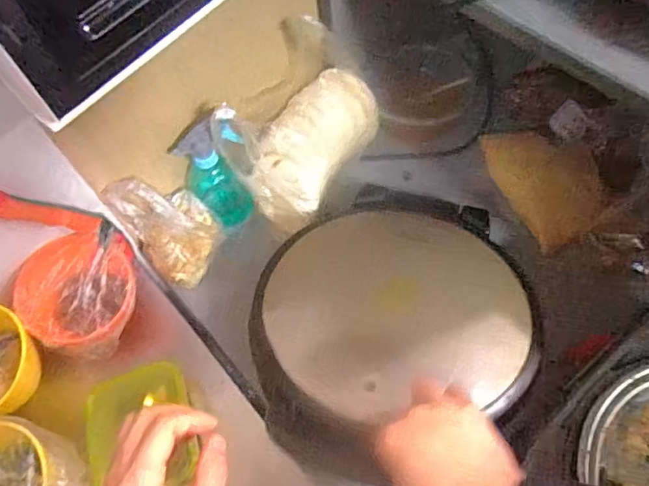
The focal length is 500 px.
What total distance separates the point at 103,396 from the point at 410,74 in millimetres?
601

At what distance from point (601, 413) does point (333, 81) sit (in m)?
0.498

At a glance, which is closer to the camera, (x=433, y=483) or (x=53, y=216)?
(x=433, y=483)

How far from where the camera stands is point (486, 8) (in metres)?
0.471

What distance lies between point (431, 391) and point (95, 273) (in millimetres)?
449

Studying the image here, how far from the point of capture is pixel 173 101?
64.3cm

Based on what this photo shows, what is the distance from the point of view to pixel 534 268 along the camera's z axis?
27.38 inches

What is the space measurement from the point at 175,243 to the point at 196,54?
0.788 feet

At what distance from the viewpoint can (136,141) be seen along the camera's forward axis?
0.640 meters

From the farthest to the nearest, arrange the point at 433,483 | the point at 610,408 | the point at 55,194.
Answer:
the point at 55,194, the point at 610,408, the point at 433,483

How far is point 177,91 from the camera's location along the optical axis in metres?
0.637

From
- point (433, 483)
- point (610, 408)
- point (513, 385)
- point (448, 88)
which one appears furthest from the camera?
point (448, 88)

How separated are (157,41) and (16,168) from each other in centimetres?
23.0

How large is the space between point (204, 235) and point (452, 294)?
0.334 meters

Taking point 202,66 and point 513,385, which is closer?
point 513,385

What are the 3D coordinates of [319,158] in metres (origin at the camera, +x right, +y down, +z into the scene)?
(-0.007, -0.117, 0.700)

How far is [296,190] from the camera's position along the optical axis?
0.669 metres

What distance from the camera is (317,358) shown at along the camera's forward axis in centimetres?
51.4

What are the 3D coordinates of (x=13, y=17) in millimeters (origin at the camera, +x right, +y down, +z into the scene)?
(-203, -147, 329)

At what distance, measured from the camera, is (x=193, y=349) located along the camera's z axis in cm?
78.5

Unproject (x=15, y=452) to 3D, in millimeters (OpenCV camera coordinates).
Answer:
(-320, 217, 521)

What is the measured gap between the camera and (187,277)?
2.262ft

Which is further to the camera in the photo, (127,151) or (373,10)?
(373,10)
